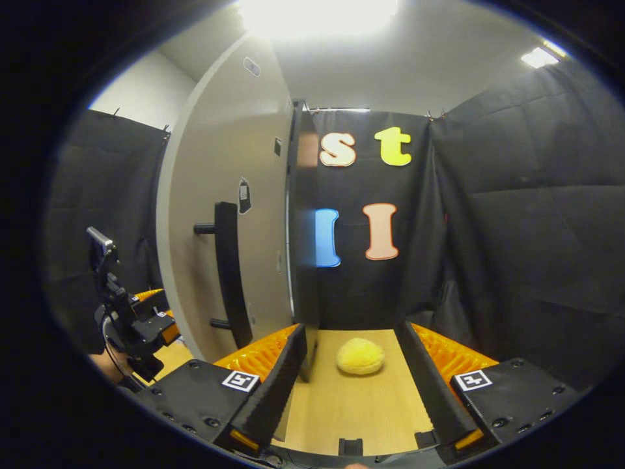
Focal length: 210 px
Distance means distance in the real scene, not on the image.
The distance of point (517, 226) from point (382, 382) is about 0.69 m.
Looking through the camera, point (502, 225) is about 0.45 m away.
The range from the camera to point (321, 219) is 0.85 m.
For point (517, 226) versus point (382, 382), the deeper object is point (382, 382).
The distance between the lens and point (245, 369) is 0.08 m.
